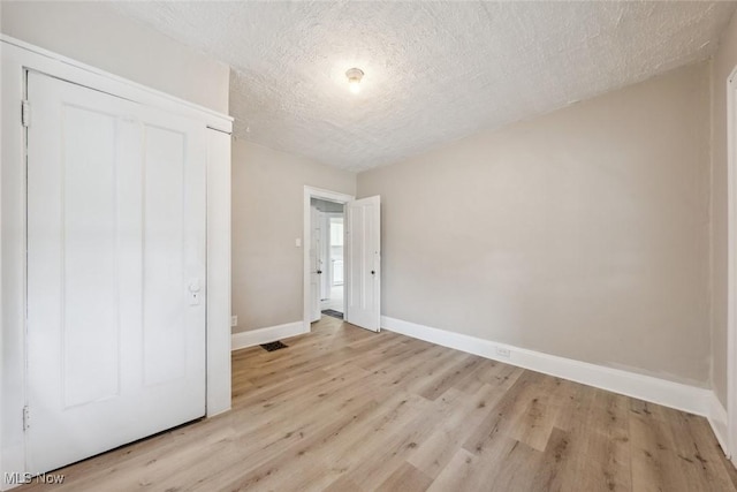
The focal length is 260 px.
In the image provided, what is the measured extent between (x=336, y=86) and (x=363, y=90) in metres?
0.23

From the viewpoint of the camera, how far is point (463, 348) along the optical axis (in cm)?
324

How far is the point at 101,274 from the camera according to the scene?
4.97ft

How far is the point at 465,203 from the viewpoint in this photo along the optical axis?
10.8 ft

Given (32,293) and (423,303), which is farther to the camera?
(423,303)

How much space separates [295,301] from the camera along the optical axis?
3854 mm

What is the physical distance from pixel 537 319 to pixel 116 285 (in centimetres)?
350

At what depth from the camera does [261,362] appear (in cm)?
288

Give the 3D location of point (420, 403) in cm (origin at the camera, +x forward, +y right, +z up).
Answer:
(213, 43, -129)

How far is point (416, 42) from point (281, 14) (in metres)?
0.87

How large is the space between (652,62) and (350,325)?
14.4 ft

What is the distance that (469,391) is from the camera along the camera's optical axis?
2328 mm

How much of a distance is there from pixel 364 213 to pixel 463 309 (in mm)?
2093

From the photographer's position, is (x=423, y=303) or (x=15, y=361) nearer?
(x=15, y=361)

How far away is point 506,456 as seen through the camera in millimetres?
1576

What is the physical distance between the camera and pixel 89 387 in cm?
149

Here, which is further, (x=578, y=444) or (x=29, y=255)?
(x=578, y=444)

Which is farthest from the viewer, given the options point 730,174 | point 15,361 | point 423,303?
point 423,303

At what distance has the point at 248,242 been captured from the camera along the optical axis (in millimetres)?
3418

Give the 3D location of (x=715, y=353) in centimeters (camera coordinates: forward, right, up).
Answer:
(186, 247, -76)

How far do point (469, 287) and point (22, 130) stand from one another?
3.74m

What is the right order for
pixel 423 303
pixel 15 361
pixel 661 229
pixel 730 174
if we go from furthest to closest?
pixel 423 303 > pixel 661 229 > pixel 730 174 > pixel 15 361

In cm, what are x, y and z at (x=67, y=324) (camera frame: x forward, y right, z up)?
(142, -164, -43)
